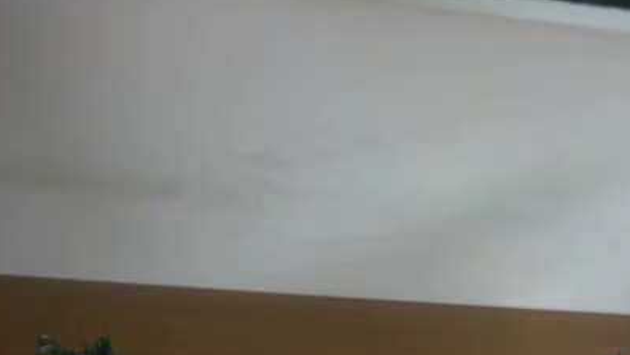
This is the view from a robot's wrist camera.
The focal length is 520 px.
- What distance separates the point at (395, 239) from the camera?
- About 22.2 inches from the camera.
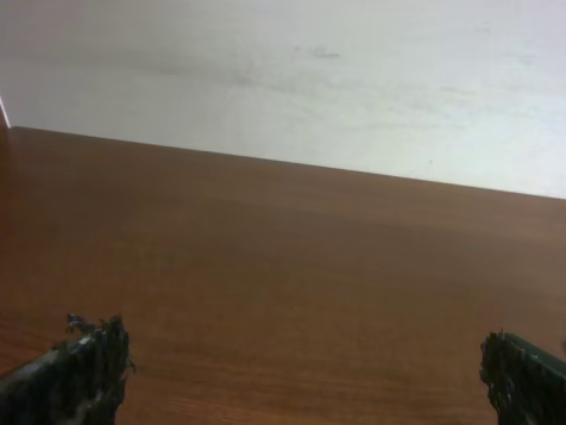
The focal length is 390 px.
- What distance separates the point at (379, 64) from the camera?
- About 21.3 inches from the camera.
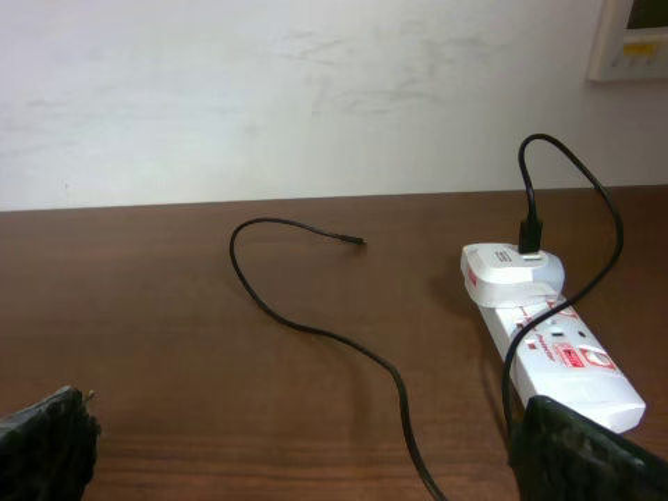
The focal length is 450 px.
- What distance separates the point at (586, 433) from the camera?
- About 3.0 inches from the camera.
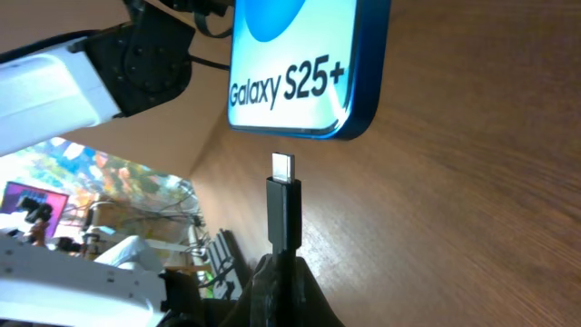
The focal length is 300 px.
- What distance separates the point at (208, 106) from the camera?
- About 33.7 inches from the camera.
